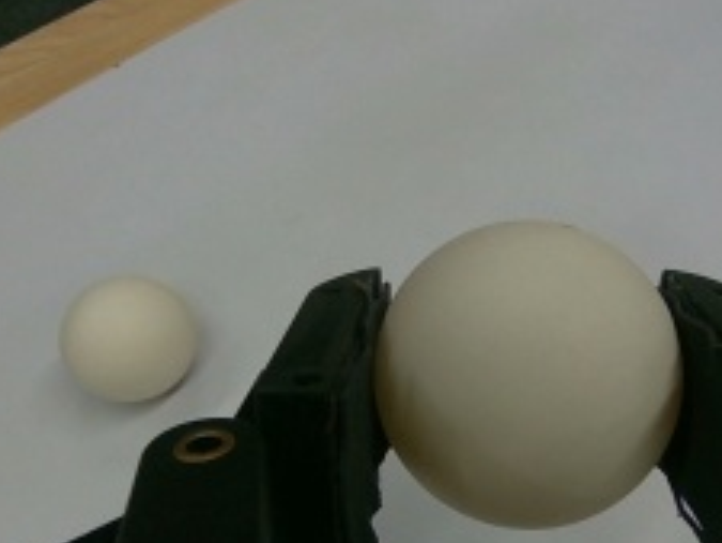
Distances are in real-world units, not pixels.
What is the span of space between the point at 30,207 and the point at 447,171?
17.1 centimetres

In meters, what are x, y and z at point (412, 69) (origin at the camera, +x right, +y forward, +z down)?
(0.025, 0.334, -0.095)

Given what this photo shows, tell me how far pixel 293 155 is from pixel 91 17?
19.9 cm

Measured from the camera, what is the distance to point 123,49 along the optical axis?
0.406 meters

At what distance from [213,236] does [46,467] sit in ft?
0.330

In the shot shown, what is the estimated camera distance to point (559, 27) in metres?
0.341

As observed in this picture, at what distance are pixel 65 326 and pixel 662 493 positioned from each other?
0.185 m

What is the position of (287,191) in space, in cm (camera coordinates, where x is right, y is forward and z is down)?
(-2.9, 29.3, -3.2)

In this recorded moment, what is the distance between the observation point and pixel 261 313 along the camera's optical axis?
0.256 metres

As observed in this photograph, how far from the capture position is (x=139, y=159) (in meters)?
0.316

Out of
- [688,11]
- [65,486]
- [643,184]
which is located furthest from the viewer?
[688,11]

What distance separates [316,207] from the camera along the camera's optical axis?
28.5 centimetres

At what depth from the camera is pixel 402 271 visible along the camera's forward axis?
0.260 meters

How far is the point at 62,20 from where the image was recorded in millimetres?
430

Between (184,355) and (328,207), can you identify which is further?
(328,207)

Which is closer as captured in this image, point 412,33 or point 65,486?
point 65,486

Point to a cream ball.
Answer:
[524,371]

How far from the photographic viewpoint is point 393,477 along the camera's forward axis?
0.212 m
